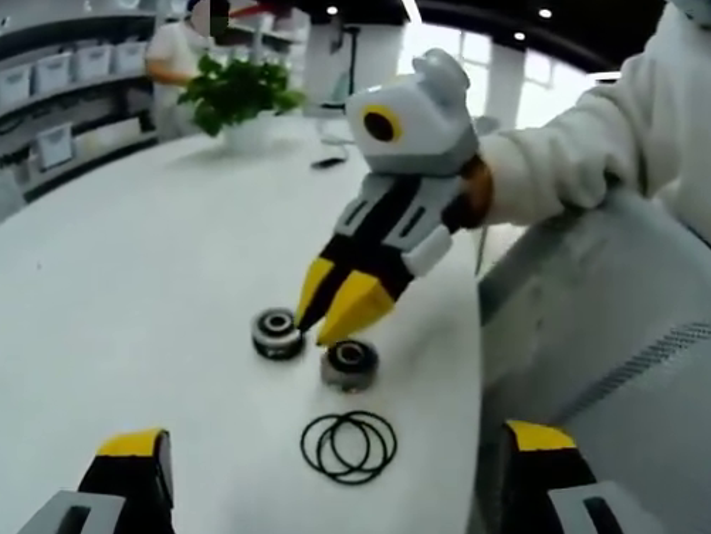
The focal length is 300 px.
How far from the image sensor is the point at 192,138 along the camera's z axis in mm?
1110

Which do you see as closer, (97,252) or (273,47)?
(97,252)

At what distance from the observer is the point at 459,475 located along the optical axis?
0.497 ft

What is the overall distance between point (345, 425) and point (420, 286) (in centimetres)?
18.1

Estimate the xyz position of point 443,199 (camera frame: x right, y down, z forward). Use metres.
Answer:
(0.054, -0.042, 0.177)

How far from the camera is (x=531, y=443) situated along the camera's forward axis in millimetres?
79

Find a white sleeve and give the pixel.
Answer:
(581,156)

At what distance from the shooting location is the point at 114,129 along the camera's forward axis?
64.66 inches

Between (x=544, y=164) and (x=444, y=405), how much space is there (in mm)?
225

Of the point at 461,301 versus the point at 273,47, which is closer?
the point at 461,301

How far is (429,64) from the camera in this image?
15.0 cm

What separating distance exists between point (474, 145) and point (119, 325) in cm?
33.3

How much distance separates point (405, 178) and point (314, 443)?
189 mm

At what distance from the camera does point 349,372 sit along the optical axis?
19.4cm

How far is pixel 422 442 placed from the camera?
0.562ft

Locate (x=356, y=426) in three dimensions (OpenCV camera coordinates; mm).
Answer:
(2, 104, 178)

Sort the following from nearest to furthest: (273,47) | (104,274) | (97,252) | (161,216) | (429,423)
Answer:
(429,423), (104,274), (97,252), (161,216), (273,47)

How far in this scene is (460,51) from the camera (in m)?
3.886
